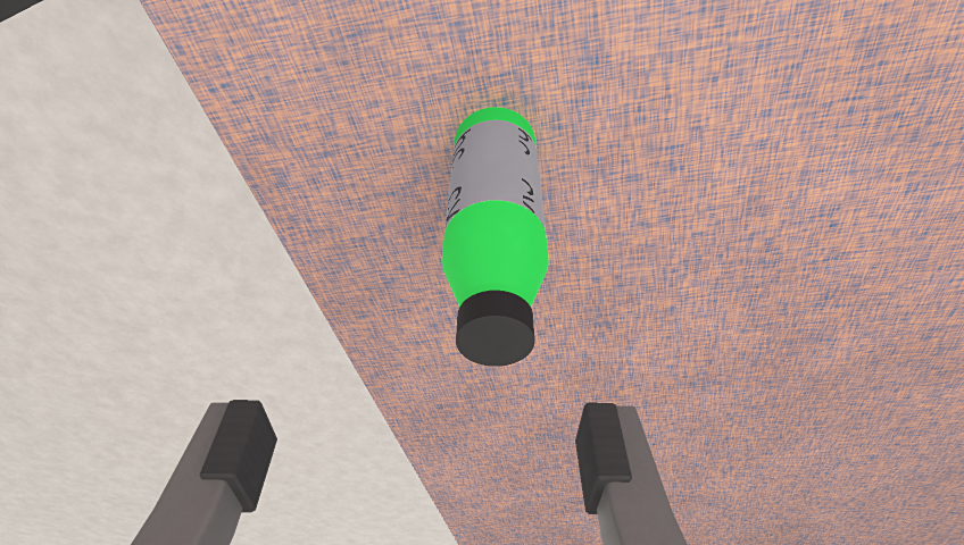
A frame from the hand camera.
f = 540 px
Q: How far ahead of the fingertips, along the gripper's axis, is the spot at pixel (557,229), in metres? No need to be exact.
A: Approx. 0.21 m
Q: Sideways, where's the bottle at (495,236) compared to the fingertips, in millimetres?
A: 18 mm right
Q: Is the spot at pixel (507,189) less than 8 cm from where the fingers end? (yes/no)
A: No
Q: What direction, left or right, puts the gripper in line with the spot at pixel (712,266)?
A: Right
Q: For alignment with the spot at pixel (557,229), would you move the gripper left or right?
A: Right
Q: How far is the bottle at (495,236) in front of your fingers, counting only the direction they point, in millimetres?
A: Approx. 105 mm
